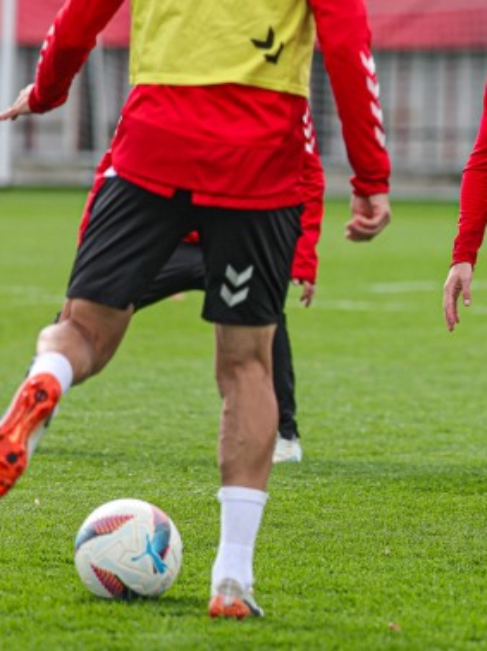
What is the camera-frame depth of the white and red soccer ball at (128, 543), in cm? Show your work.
Edge pixels: (74, 549), (183, 549)
True size parallel to the image plane ≈ 25.4 cm
Size in the image = 183 - 74 = 109 px
Focal length ≈ 4230 px
Depth = focal length * true size / size in the image = 4230 * 25.4 / 109 = 985.7 cm
